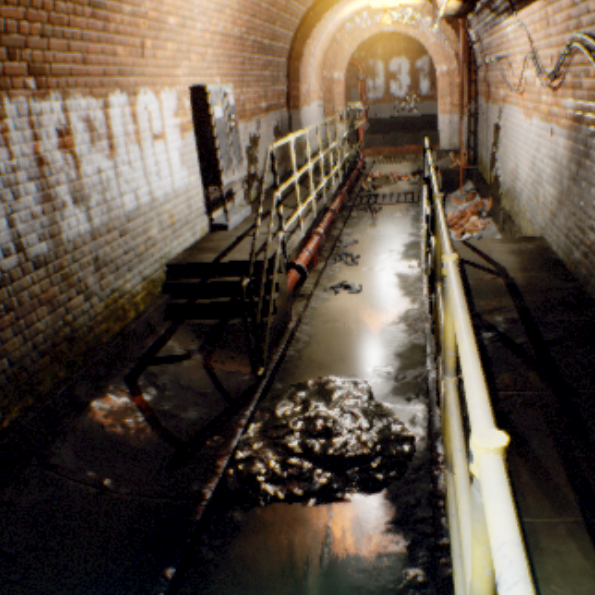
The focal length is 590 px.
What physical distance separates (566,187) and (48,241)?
191 inches

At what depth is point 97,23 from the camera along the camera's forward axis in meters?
6.09

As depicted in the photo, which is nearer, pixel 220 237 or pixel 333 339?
pixel 333 339

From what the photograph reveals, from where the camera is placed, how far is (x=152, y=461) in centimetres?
487

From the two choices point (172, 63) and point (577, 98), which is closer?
point (577, 98)

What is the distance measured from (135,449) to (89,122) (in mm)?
3111

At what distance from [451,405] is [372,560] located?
2041 mm

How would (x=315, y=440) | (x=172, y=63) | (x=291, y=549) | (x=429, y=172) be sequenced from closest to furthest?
1. (x=291, y=549)
2. (x=429, y=172)
3. (x=315, y=440)
4. (x=172, y=63)

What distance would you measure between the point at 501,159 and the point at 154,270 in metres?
6.61

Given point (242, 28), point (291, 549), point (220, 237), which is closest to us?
point (291, 549)

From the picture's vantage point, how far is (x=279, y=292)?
23.7ft

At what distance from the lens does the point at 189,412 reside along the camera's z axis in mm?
5589

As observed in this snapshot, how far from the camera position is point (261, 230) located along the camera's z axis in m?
8.99

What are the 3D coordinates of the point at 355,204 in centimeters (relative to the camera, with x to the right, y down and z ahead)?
(159, -229, 1553)

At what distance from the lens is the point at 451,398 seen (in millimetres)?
2188

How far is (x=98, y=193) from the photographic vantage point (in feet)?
20.3

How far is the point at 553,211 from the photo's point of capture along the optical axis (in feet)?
21.4

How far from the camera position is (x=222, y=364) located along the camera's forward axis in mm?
6503

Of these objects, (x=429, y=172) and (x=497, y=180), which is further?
(x=497, y=180)

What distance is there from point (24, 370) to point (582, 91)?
17.1 ft

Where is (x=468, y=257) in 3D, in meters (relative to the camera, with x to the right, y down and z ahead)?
(1.96, -0.42, 6.60)

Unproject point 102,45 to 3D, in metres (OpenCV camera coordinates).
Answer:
(-1.77, -2.31, 6.27)

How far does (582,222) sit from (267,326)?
3.35 m
